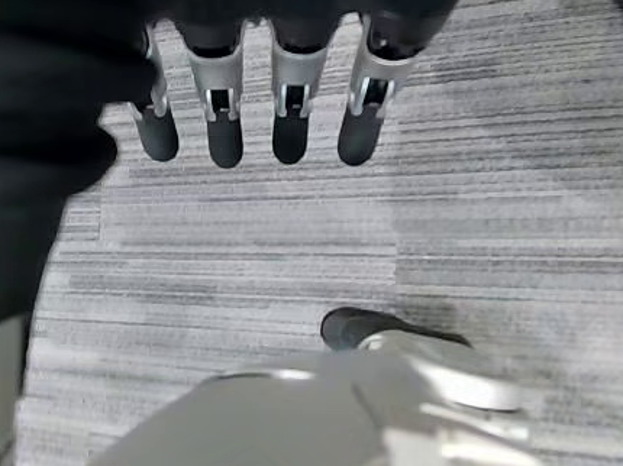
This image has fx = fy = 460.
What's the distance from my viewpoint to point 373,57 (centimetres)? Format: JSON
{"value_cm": 13.0}
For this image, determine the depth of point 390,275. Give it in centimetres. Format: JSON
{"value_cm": 55.2}
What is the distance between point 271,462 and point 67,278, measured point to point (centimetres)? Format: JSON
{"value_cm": 62.8}
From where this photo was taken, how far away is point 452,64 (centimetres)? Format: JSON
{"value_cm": 54.8}
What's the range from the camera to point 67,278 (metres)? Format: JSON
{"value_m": 0.613}
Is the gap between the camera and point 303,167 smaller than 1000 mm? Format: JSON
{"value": true}
